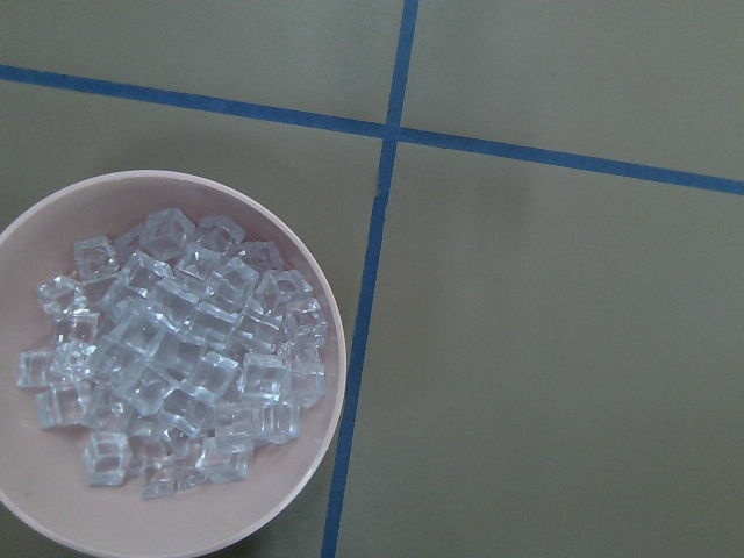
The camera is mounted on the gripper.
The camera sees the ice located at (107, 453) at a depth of 32.0 cm.
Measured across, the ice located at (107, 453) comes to 2.7 cm.
